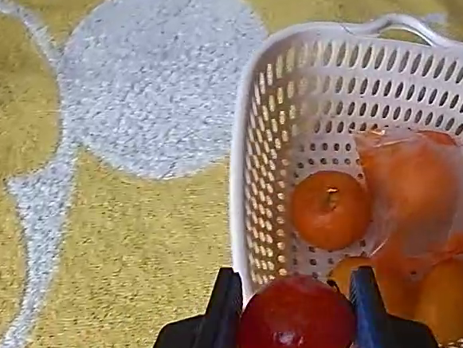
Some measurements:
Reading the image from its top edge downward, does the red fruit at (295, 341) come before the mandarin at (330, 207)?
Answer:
No
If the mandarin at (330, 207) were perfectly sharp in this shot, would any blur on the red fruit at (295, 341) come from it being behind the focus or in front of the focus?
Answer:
In front of the focus
